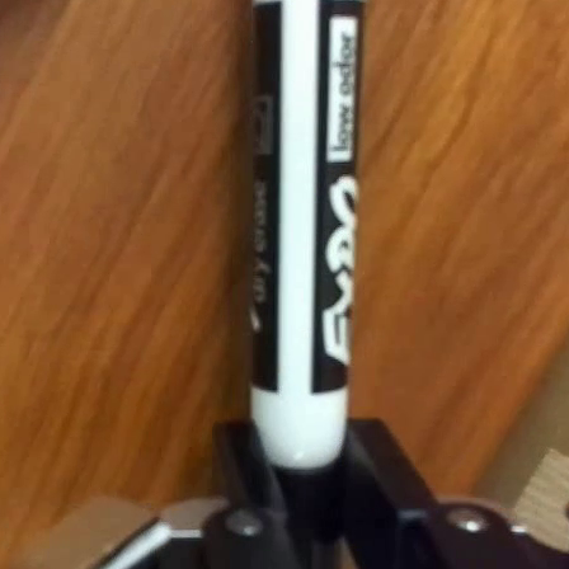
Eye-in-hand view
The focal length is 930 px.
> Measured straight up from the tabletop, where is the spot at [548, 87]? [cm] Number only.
0.0
